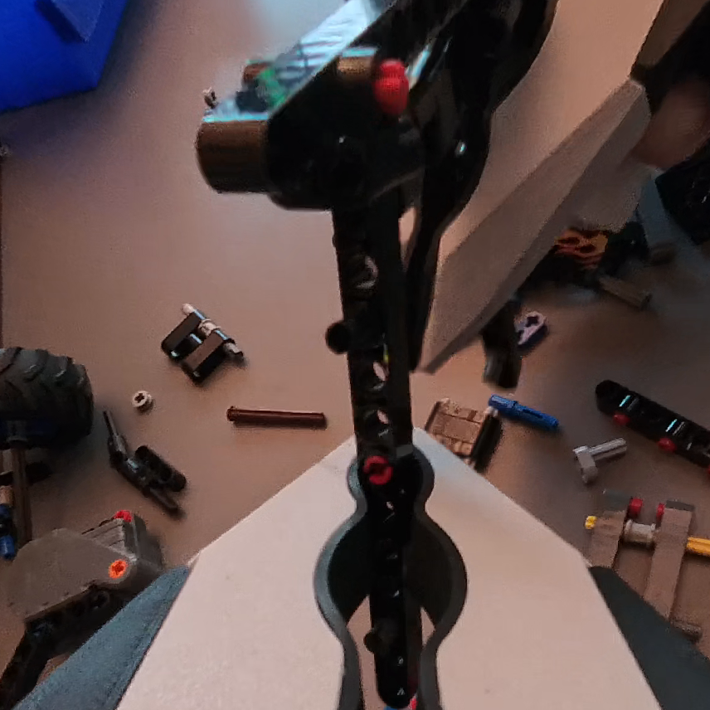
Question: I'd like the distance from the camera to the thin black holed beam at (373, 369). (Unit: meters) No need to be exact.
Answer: About 0.10 m.

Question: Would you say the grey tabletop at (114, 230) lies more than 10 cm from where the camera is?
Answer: Yes.

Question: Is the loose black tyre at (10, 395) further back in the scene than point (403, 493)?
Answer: Yes.

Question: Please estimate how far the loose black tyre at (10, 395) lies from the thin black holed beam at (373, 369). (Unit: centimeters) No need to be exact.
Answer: About 19 cm.

